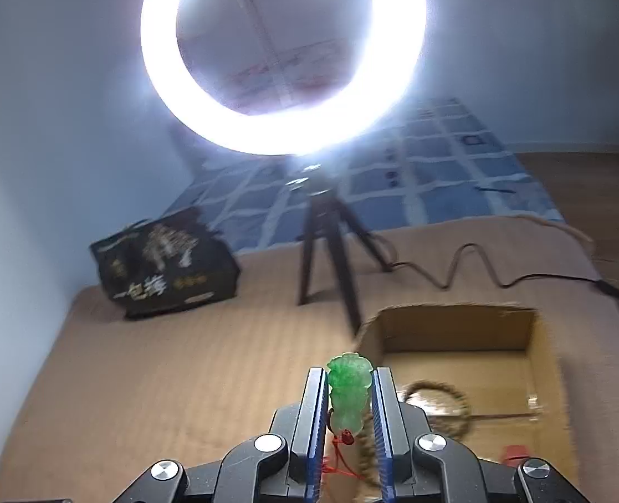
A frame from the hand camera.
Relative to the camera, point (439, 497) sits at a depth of 0.057 meters.
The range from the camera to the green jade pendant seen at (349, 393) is 0.110 meters.
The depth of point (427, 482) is 0.061 meters.
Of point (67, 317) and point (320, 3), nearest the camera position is point (320, 3).
